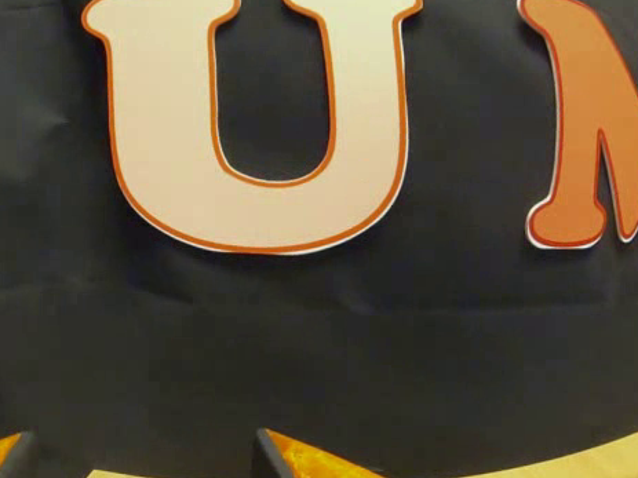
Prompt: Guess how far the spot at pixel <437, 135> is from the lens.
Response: 43.2 centimeters

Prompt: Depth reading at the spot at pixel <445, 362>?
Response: 50.7 centimeters

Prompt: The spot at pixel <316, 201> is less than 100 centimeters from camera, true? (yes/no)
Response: yes

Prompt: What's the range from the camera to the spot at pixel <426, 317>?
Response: 48.6 centimeters

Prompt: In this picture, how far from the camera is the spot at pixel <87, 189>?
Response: 46.2 centimeters

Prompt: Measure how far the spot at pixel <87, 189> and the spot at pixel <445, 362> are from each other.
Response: 49.3 centimeters

